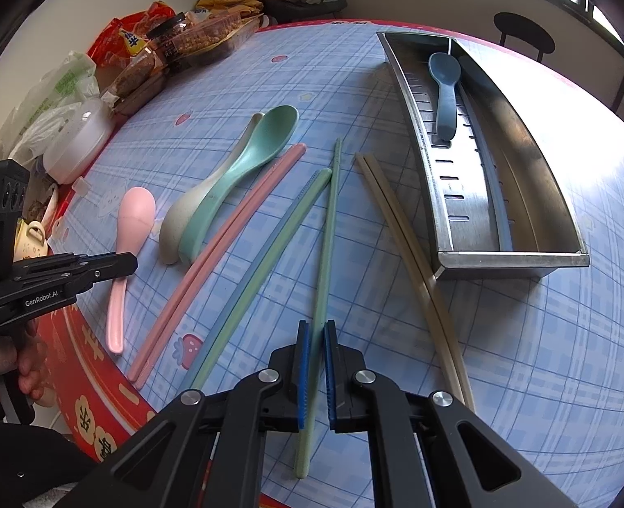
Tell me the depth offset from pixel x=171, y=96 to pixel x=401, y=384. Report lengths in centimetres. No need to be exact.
-22 centimeters
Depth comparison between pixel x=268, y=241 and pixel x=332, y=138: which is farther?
pixel x=332, y=138
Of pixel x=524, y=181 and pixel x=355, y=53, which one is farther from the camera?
pixel x=355, y=53
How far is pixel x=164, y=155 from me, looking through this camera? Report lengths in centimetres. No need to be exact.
24 centimeters
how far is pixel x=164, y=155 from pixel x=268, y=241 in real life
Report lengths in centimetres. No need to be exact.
20 centimeters
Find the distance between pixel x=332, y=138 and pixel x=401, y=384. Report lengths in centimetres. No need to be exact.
18 centimeters
